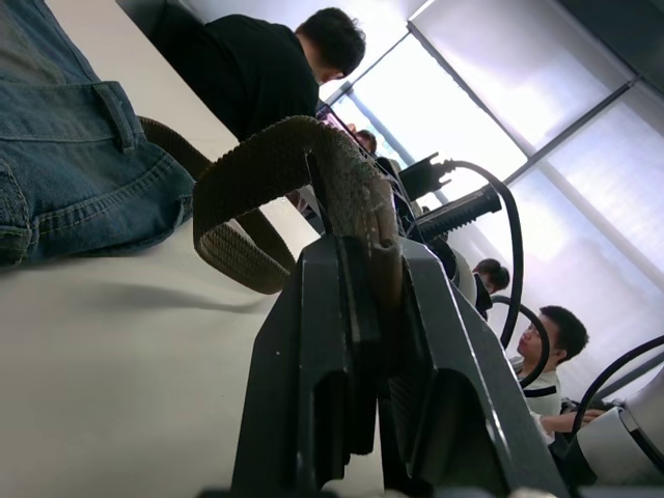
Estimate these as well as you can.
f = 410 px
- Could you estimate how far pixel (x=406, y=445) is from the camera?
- Depth: 6.8 centimetres.
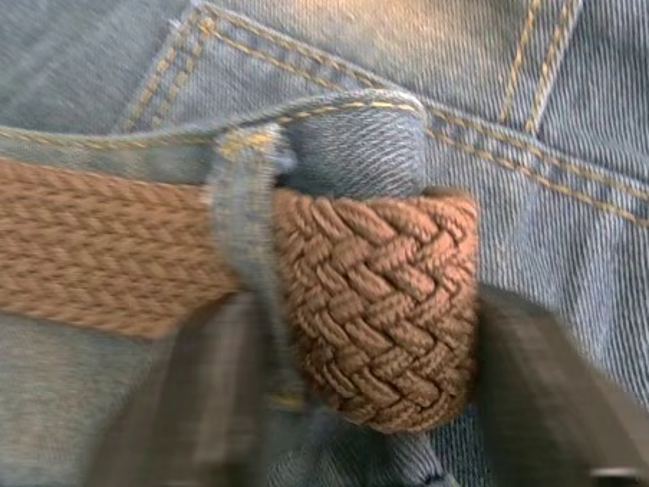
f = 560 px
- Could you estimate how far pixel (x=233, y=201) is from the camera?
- Depth: 9.4 centimetres.
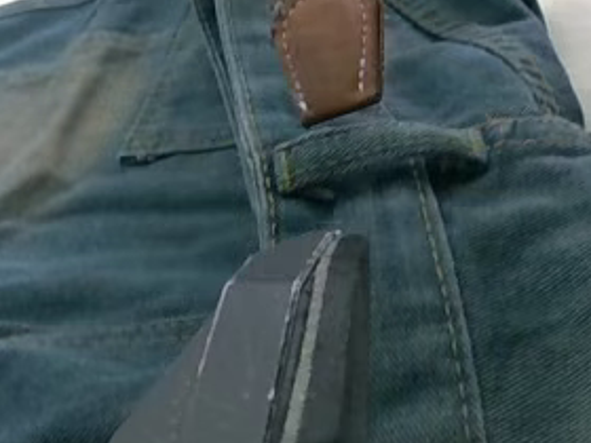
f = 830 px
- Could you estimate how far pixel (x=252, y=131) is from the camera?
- Depth: 25.6 centimetres.
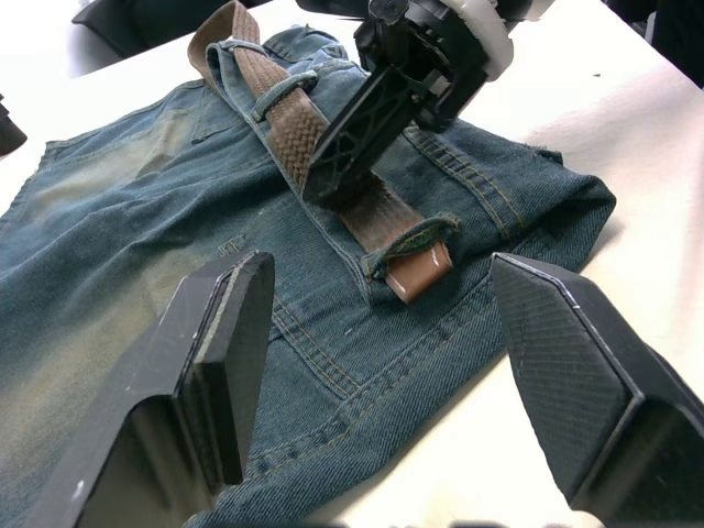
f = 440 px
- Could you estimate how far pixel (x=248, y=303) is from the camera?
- Depth: 7.5 centimetres.
